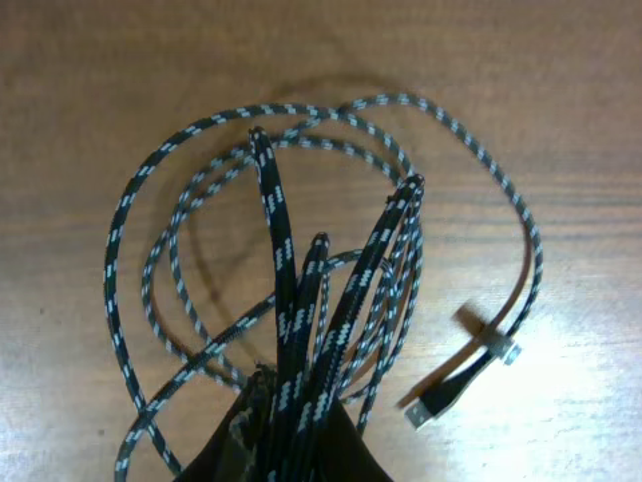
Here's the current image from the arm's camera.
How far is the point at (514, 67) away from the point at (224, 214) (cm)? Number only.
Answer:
17.1
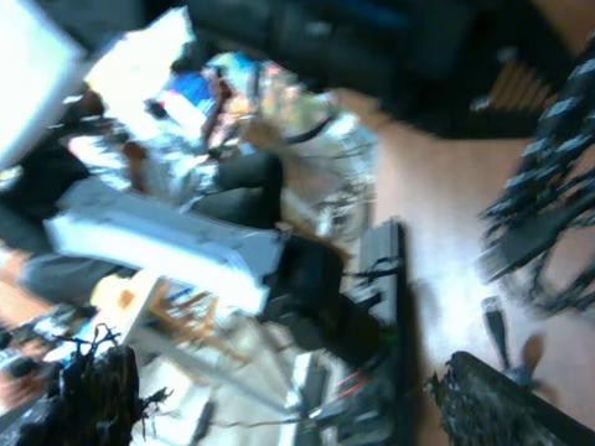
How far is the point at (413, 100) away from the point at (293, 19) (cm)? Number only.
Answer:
6.4
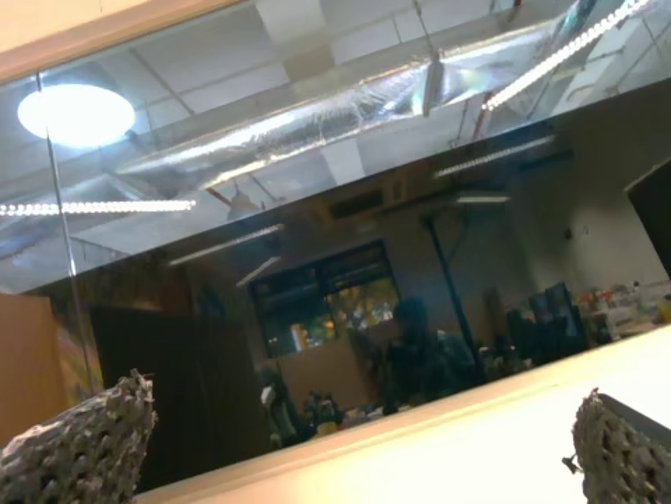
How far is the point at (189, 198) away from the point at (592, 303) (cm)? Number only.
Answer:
80.6
